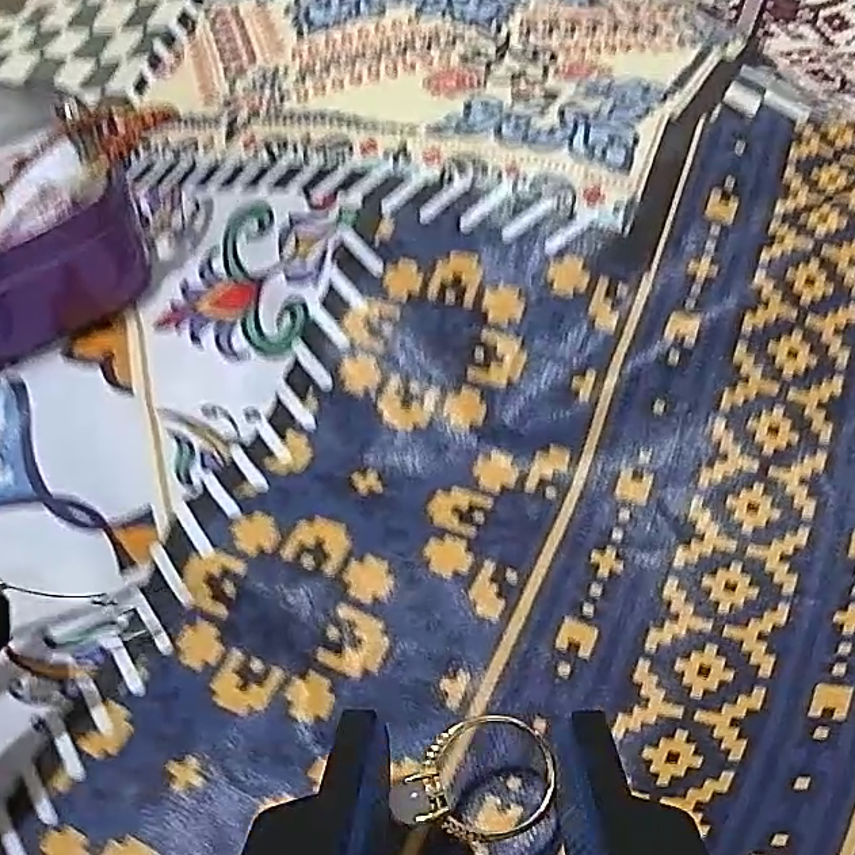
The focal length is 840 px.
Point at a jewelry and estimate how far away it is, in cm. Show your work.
Location: (415, 797)
Edges: (460, 835), (495, 714)
Apparent span = sqrt((495 - 460)^2 + (835 - 714)^2) = 126 px
Physical span ≈ 2.2 cm
Depth = focal length * physical span / apparent span = 840 * 2.2 / 126 = 14.7 cm
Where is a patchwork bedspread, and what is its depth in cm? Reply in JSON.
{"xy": [693, 313], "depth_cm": 17.3}
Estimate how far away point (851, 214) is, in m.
0.170
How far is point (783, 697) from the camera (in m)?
0.133
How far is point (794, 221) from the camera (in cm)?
17.3
